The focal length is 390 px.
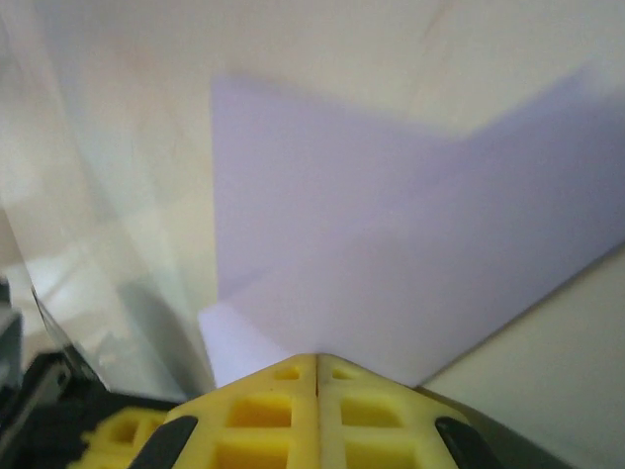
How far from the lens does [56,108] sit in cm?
20.3

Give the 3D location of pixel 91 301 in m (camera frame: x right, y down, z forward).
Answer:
(-0.172, 0.052, 0.300)

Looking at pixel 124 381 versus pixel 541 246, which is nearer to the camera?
pixel 541 246

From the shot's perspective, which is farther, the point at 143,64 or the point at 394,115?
the point at 143,64

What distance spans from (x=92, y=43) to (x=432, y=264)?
0.15 m

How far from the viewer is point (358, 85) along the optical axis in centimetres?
6.5

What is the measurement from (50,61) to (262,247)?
0.543ft

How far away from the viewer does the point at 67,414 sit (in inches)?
5.81

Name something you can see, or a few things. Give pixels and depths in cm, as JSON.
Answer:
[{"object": "paper", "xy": [393, 254], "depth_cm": 7.1}]

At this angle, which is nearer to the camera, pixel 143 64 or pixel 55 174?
pixel 143 64

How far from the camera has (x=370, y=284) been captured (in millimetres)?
78

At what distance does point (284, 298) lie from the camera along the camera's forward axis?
0.334 ft

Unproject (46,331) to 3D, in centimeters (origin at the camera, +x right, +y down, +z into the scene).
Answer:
(-45.8, 16.8, 66.3)

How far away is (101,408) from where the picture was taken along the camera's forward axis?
0.500ft

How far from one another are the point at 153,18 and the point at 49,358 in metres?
0.15

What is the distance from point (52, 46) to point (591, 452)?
232 mm

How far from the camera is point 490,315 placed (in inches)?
2.40

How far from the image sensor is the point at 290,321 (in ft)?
0.34
